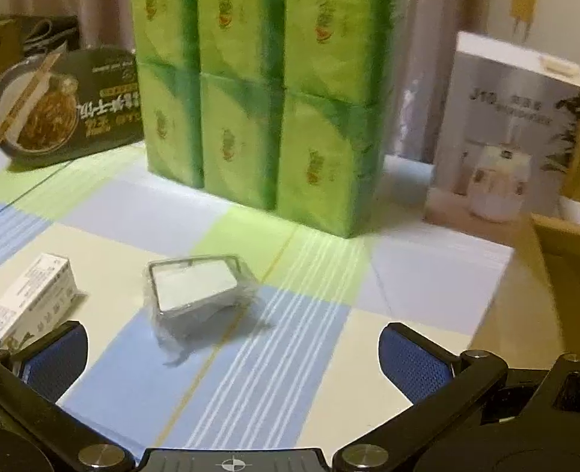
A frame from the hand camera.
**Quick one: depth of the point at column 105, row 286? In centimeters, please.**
33.8 centimeters

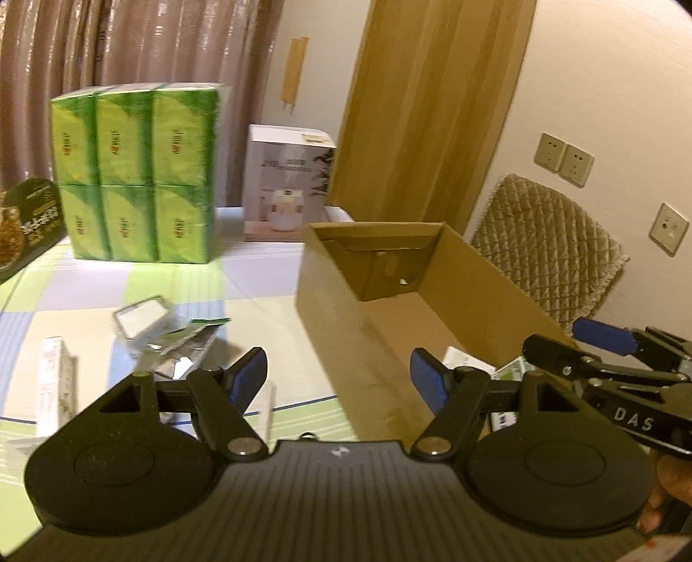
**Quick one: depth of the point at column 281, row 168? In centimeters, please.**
47.7 centimeters

